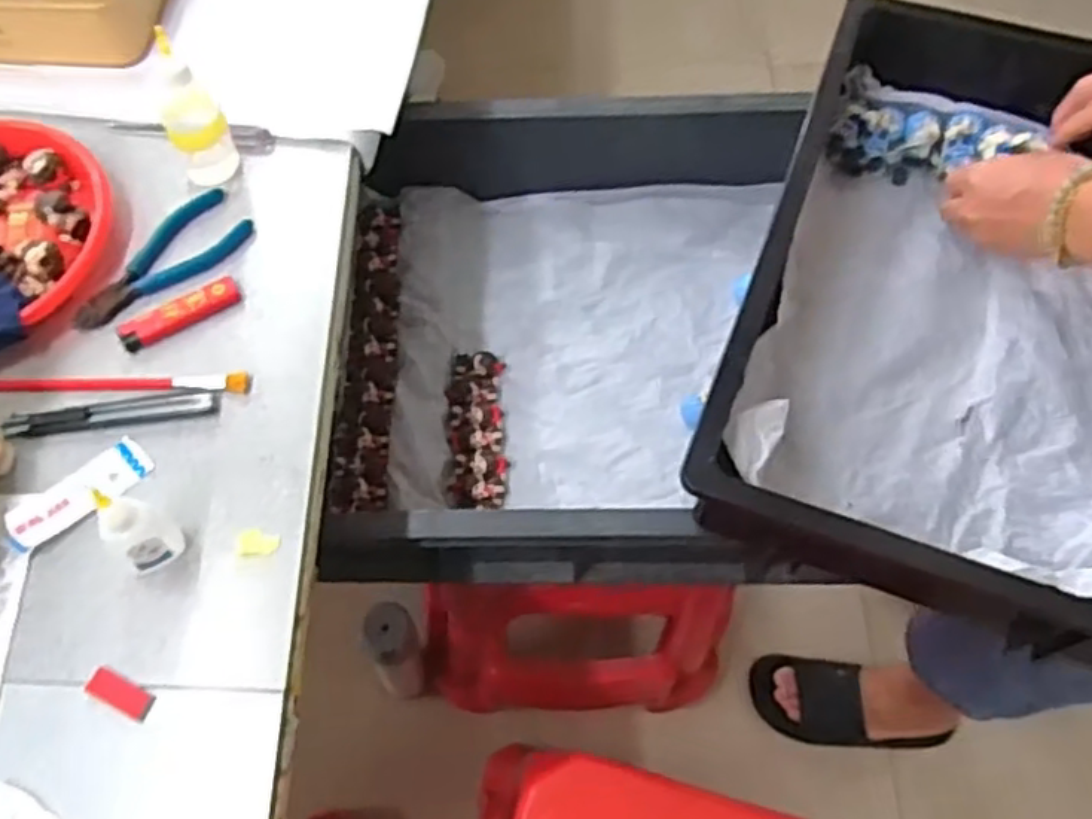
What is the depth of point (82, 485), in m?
0.498
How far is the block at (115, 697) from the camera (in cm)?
45.8
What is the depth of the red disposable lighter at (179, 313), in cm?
54.9
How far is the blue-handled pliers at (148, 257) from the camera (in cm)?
56.5
